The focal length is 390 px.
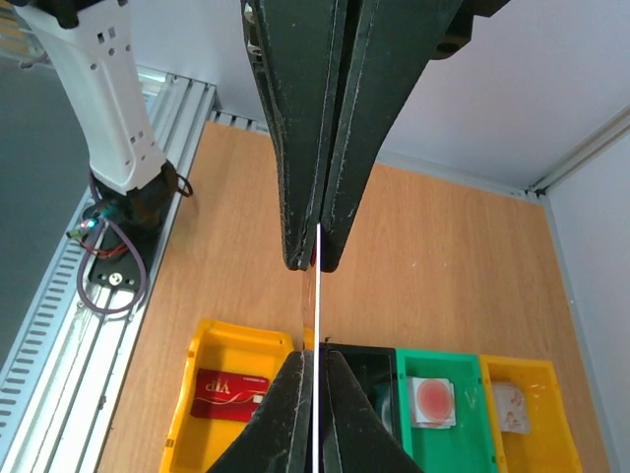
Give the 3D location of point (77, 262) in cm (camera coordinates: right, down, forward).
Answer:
(-31.4, 3.9, 51.3)

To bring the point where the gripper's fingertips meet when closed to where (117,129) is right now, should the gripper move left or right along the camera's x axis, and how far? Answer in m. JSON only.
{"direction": "left", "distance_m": 0.180}

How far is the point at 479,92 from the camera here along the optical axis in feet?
2.21

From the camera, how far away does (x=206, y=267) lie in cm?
56.0

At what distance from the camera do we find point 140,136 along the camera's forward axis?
1.266ft

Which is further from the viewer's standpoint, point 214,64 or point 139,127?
point 214,64

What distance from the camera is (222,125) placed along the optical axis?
27.20 inches

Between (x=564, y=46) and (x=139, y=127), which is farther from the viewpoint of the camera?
(x=564, y=46)

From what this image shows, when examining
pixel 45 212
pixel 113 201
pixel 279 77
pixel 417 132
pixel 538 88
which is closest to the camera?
pixel 279 77

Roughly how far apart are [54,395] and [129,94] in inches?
13.81

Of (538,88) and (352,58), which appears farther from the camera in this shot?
(538,88)

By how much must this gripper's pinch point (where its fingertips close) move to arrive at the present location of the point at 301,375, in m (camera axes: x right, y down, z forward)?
(-0.003, -0.005, -0.018)

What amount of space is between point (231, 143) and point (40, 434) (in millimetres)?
483

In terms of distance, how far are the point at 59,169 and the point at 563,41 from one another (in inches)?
30.77

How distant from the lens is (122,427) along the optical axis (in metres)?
0.44

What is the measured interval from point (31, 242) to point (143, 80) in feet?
1.13

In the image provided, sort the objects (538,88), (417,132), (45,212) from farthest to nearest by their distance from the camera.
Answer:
(417,132)
(538,88)
(45,212)

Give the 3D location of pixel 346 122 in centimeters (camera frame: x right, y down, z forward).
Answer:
(0.7, -2.4, 8.5)

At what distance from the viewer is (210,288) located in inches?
21.57

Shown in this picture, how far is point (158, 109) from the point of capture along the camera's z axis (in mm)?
665

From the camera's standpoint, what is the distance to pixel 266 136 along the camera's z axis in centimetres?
70.4

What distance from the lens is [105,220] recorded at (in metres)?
0.54

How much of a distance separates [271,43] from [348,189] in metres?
0.04

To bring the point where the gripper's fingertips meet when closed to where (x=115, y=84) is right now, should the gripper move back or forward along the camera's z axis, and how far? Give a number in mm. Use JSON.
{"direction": "forward", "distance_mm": 228}

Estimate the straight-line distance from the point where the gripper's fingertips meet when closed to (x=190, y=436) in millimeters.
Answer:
438

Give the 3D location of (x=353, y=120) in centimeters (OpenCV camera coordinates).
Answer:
(0.9, -2.4, 8.4)

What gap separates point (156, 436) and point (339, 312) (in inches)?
11.20
